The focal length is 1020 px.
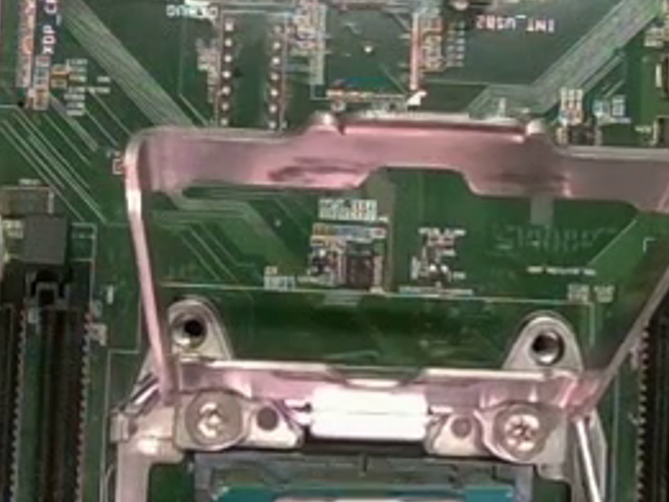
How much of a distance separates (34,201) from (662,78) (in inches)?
4.02

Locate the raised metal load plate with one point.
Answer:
[413, 154]

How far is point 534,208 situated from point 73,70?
77 millimetres

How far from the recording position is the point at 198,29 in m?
0.16

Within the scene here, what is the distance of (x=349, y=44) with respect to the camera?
6.36 inches

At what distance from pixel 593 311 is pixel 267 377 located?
53 millimetres

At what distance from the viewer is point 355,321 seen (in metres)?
0.16

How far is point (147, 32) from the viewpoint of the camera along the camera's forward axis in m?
0.16

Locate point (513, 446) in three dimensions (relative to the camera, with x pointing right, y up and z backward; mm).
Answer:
(27, -30, -158)

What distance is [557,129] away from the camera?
16.4 cm

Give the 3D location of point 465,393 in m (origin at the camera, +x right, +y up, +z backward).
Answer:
(0.020, -0.021, -0.156)

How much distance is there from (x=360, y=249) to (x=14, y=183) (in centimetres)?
5.6

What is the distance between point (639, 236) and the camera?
0.536ft

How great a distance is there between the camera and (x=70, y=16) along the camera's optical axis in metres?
0.16

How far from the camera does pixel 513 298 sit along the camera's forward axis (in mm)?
163
